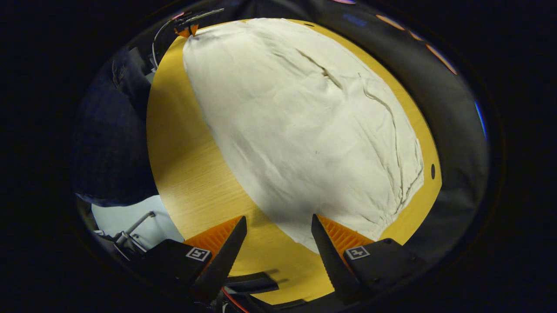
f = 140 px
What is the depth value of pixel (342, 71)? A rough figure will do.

241 millimetres.

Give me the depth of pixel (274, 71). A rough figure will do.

216 millimetres.

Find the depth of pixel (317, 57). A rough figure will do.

240 millimetres.

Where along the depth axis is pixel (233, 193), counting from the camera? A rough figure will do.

170 millimetres.

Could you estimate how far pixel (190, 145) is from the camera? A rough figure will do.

174 millimetres.

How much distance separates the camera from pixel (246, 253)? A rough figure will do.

161 millimetres.

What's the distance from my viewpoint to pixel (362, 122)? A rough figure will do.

224 millimetres.

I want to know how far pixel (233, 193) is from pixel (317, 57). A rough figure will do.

372 millimetres.

